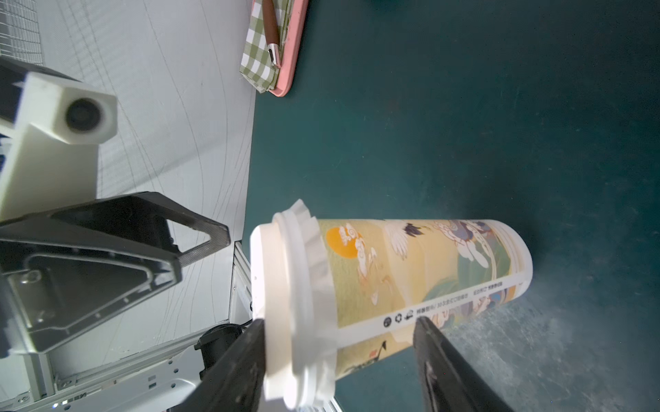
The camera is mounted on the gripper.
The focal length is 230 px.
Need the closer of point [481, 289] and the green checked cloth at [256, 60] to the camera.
point [481, 289]
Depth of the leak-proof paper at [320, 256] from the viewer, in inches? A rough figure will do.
4 inches
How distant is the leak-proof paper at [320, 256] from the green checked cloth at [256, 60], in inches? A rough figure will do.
21 inches
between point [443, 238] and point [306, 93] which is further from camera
point [306, 93]
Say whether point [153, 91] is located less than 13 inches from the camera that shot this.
no
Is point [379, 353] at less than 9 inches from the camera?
yes
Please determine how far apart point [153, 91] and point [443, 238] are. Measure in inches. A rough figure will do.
24 inches
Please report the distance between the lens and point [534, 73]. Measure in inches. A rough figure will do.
7 inches
